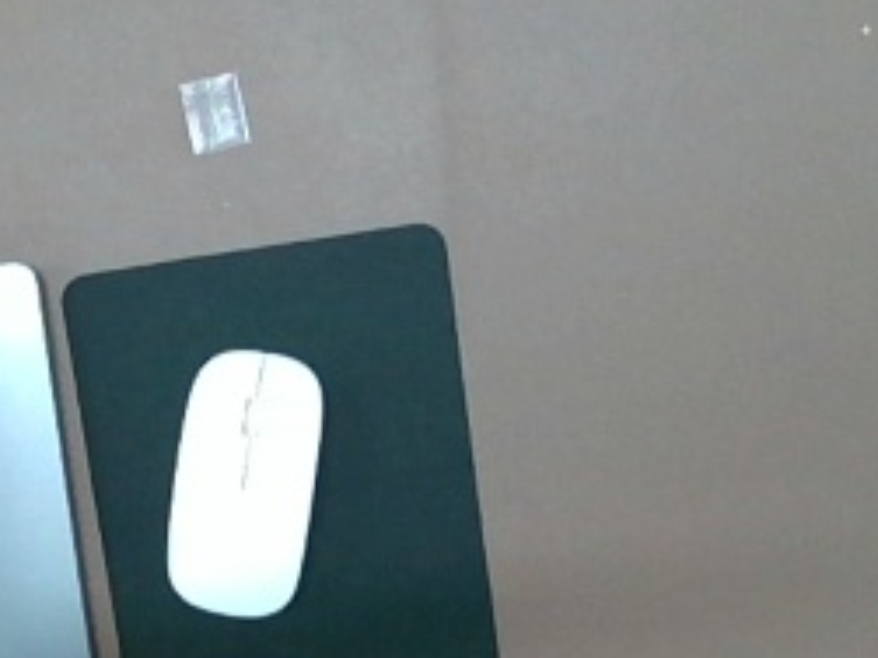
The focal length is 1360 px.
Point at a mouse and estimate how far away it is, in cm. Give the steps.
Position in the image: (250, 484)
Edge pixels: (227, 613), (261, 353)
Size in the image = sqrt((261 - 227)**2 + (613 - 353)**2) = 262 px
True size ~ 11.1 cm
Distance = focal length * true size / size in the image = 1360 * 11.1 / 262 = 57.6 cm
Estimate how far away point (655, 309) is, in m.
0.56
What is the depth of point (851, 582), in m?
0.57
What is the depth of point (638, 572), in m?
0.58
